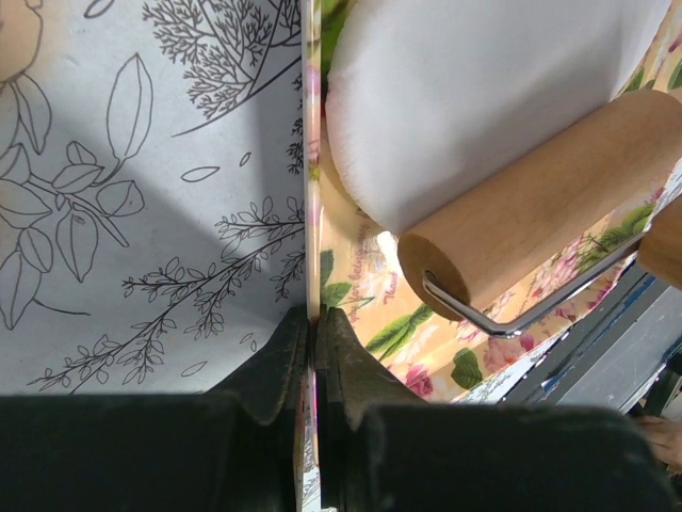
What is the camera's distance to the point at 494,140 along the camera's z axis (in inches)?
5.28

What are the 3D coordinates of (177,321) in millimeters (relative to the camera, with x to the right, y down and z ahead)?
(-44, 18, 122)

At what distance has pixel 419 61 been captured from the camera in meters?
0.108

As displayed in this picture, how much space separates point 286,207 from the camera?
0.123m

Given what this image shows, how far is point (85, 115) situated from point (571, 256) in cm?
23.7

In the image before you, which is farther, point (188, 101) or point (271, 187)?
point (271, 187)

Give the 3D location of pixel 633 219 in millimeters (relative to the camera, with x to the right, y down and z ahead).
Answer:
(155, -19, 248)

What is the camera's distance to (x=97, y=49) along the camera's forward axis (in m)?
0.079

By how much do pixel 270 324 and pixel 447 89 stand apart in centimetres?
8.4

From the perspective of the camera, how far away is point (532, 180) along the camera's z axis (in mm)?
133

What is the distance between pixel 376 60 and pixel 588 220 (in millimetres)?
82

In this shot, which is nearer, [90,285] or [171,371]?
[90,285]

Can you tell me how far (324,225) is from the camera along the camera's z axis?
0.428 feet

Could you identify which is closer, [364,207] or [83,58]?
[83,58]

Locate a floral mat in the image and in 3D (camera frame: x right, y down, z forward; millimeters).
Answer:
[354, 283], at (4, 9, 151)

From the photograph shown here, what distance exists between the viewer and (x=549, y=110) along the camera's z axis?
141 millimetres

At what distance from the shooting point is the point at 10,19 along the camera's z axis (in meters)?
0.070

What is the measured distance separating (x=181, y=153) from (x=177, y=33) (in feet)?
0.078
